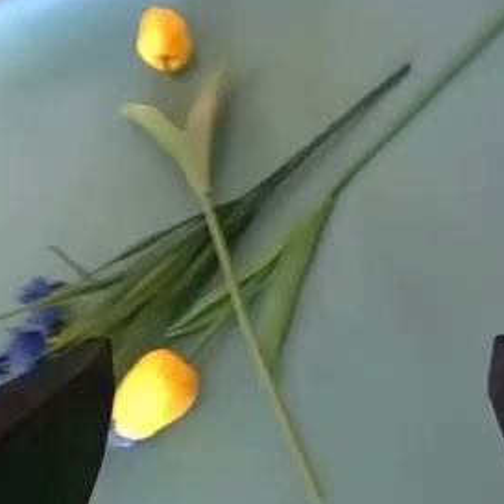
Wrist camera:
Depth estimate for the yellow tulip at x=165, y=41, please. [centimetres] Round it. ~38 centimetres
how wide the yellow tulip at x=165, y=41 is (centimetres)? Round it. ~4 centimetres
